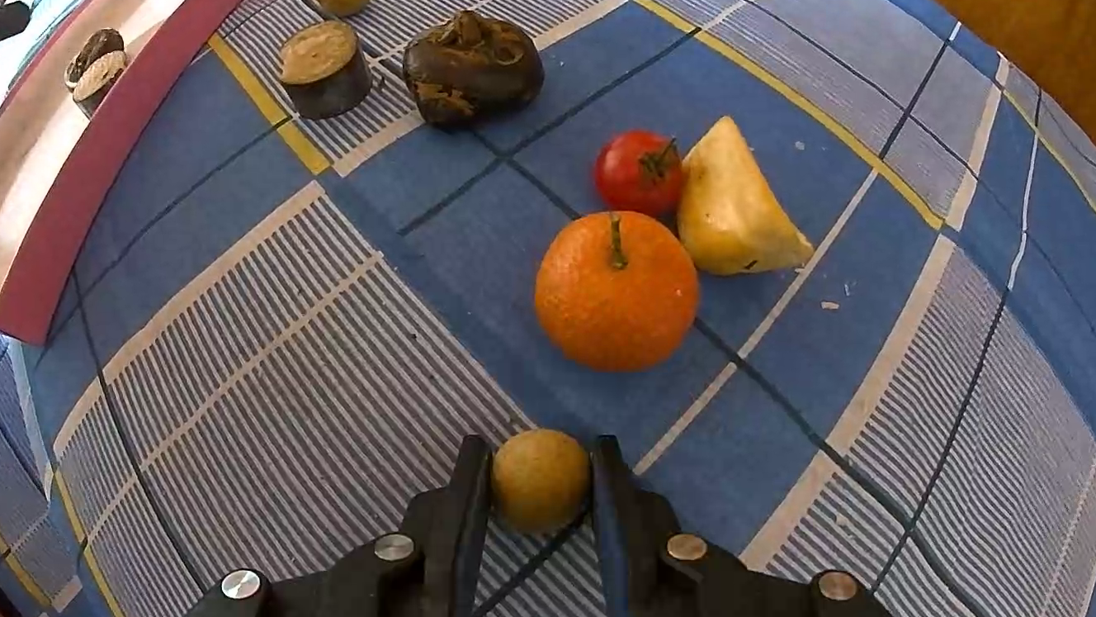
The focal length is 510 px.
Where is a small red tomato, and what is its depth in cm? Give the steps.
Location: (638, 168)
Endpoints: (595, 164), (683, 179)
Size in pixels = √((683 − 595)² + (179 − 164)²) = 89 px
Actual size ≈ 2.5 cm
Depth = focal length × actual size / size in pixels = 510 × 2.5 / 89 = 14.3 cm
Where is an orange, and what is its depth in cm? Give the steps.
Location: (615, 284)
Endpoints: (535, 291), (698, 291)
Size in pixels = 698 − 535 = 163 px
Actual size ≈ 3.8 cm
Depth = focal length × actual size / size in pixels = 510 × 3.8 / 163 = 11.9 cm
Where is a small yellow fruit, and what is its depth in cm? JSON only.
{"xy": [541, 470], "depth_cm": 10.7}
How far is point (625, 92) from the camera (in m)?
0.173
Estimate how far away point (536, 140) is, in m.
0.164
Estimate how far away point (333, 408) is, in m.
0.128
